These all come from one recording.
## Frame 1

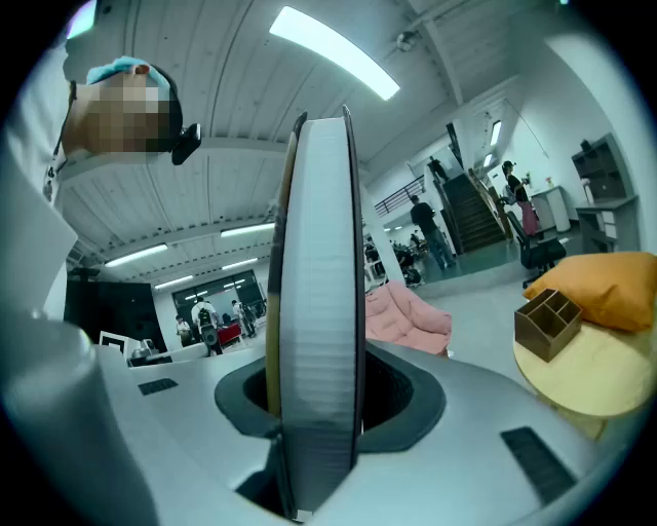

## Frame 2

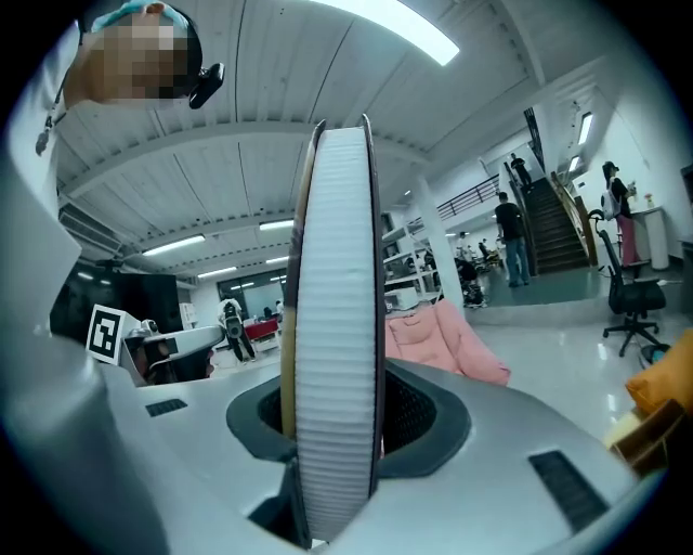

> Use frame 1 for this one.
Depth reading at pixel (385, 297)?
1.41 m
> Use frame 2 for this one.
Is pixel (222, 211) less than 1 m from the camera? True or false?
False
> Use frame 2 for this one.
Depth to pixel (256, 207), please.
2.49 m
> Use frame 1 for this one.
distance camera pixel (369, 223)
3.03 m
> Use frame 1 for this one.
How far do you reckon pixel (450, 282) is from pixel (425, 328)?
1.88 m
